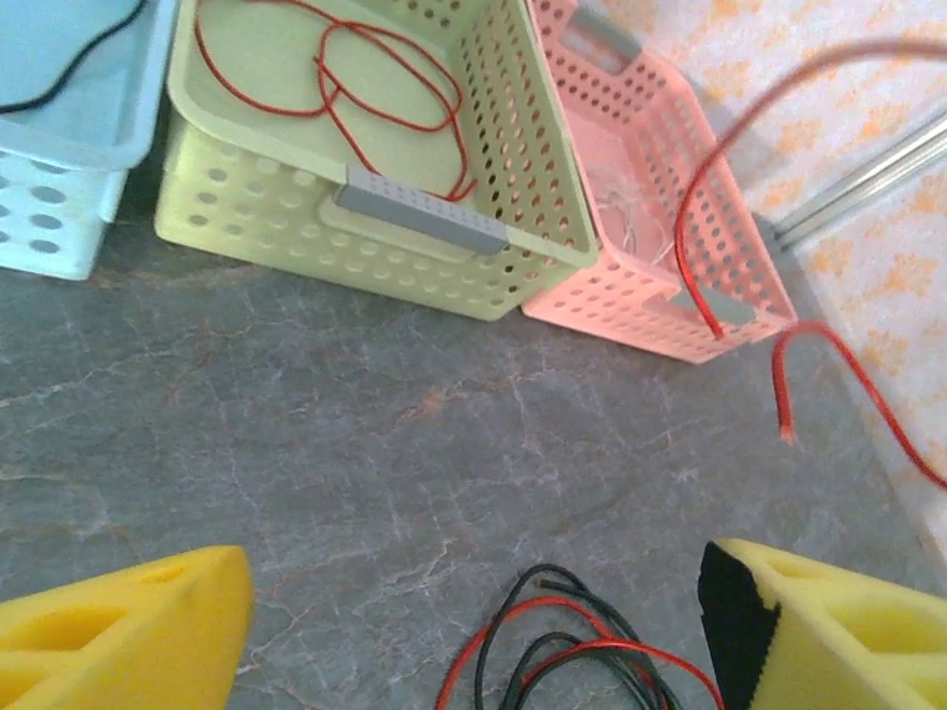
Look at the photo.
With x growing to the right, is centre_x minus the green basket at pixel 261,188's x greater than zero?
Yes.
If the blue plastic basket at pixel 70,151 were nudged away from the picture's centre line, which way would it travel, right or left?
Left.
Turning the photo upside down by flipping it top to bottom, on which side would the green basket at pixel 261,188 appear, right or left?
Left.
